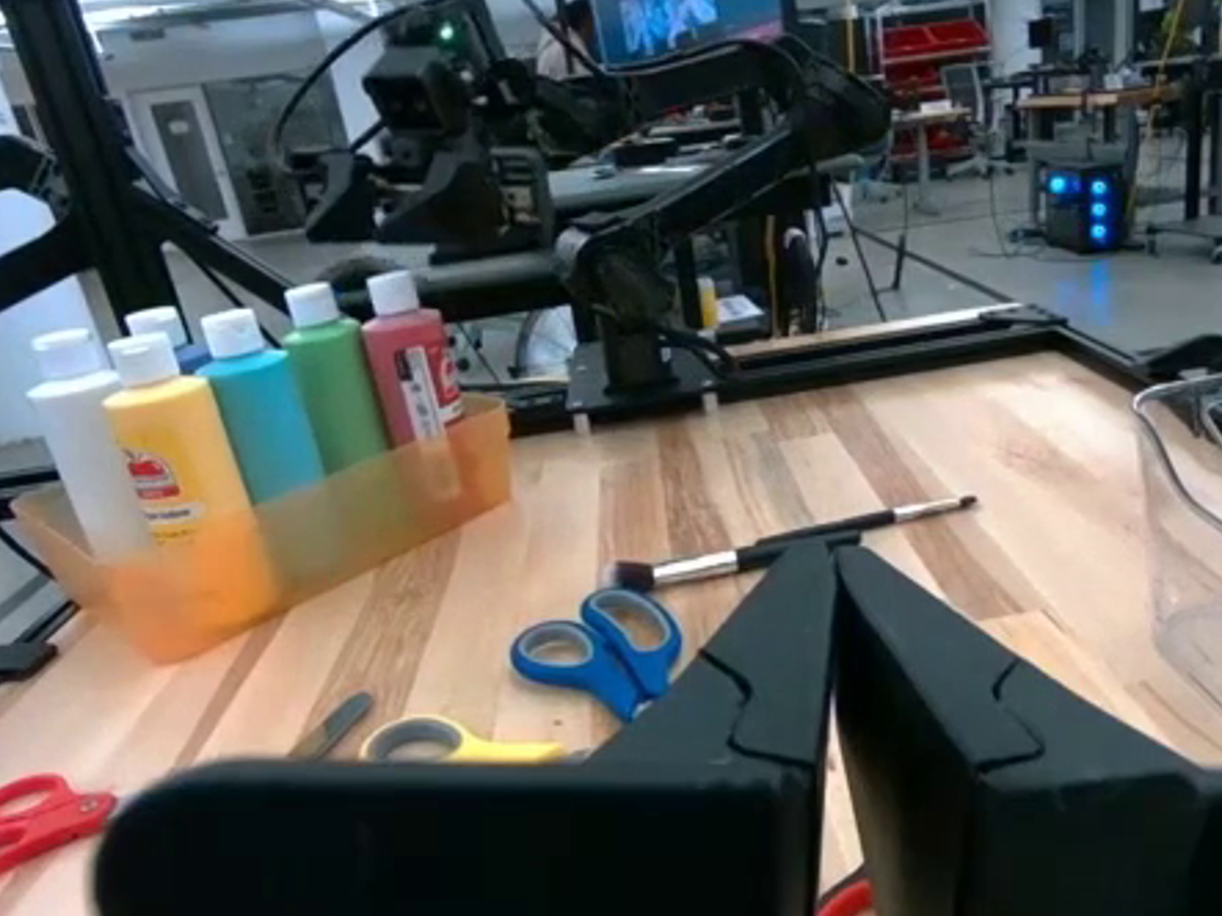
Question: If a robot wrongly reported which side of the red bottle at (406, 329) the white cap at (144, 357) is on, what did it report, right or left? Return JSON.
Answer: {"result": "right"}

Question: In which direction, rightward or leftward from the camera, would a sideways sweep of the white cap at (144, 357) bring it into contact with the red bottle at (406, 329)? Return JSON.
Answer: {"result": "rightward"}

